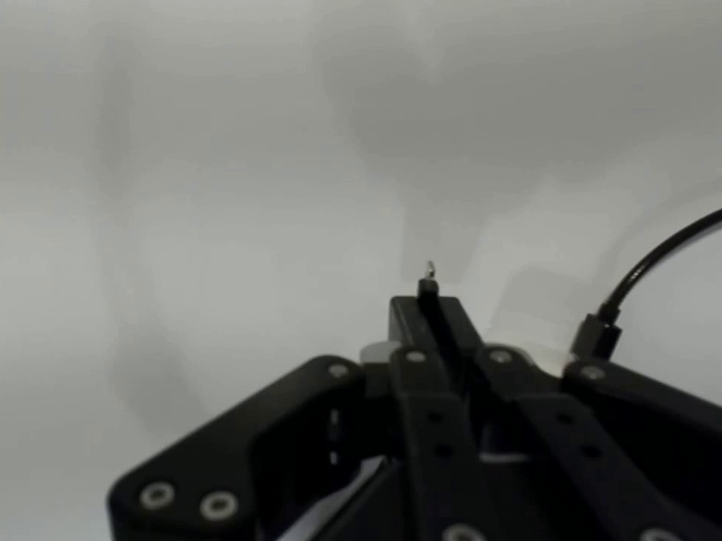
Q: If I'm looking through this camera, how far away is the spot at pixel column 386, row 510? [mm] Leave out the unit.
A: 85
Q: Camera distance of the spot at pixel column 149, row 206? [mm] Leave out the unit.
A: 188
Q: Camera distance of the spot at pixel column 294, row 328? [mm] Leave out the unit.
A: 198
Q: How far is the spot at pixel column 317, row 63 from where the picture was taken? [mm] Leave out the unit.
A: 180
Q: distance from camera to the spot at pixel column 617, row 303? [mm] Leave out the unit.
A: 191
